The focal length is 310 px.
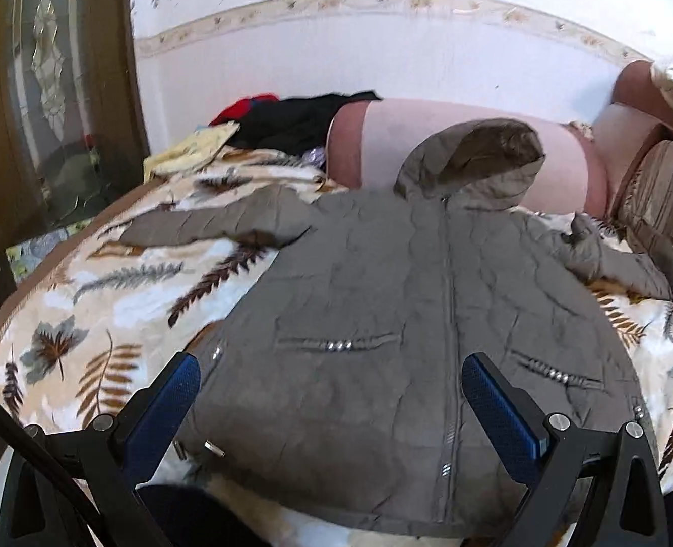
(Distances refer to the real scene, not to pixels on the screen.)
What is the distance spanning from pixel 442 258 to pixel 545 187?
46.2cm

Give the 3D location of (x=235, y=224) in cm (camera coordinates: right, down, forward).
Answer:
(-16.8, -8.1, 49.5)

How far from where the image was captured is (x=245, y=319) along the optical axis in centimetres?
34.7

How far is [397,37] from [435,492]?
3.547ft

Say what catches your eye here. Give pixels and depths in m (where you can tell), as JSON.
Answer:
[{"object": "grey-olive hooded padded jacket", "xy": [384, 291], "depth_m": 0.392}, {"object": "glazed wooden door", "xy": [31, 95]}, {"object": "leaf-patterned blanket", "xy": [97, 291], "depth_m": 0.420}]

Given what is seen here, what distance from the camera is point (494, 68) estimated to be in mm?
734

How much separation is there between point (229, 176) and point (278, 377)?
0.61 m

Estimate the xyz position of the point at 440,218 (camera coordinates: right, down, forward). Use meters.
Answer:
(0.196, -0.103, 0.557)

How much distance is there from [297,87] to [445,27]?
21.52 inches

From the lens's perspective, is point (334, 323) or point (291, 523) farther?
point (334, 323)

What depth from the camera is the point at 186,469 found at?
231 mm

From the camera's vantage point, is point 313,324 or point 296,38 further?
point 296,38

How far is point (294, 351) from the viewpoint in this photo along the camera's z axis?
31.9cm

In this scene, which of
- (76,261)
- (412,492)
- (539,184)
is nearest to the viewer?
(412,492)

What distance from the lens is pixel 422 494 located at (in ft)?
0.63

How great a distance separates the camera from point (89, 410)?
0.845ft

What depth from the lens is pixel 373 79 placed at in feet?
2.83

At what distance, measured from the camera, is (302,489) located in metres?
0.20
